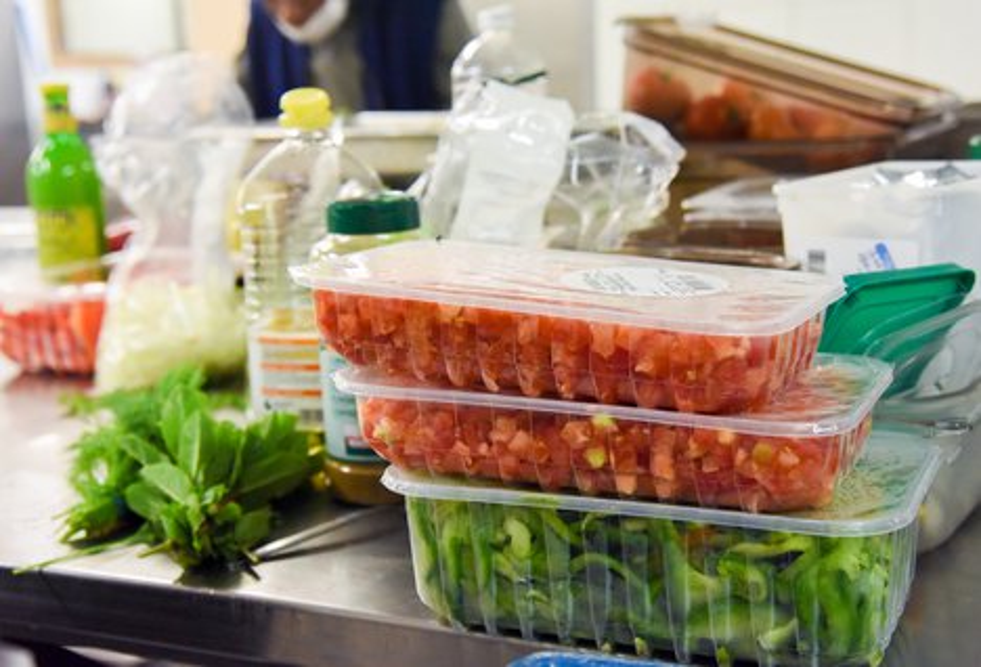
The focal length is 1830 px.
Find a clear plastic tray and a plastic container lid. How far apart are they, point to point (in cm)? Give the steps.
Clear plastic tray: at (634, 441), depth ≈ 94.8 cm
Plastic container lid: at (847, 514), depth ≈ 92.9 cm
Difference across the image ≈ 11.3 cm
Depth difference = 94.8 − 92.9 = 1.9 cm
Total distance = √(difference across the image² + depth difference²) = √(11.3² + 1.9²) = 11.5 cm
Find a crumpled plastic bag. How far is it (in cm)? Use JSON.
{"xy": [175, 221], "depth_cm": 164.4}
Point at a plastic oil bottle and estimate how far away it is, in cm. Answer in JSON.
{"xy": [288, 244], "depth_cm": 134.7}
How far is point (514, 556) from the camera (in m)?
0.993
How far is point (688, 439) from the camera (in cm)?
93.8
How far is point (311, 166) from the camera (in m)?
1.331
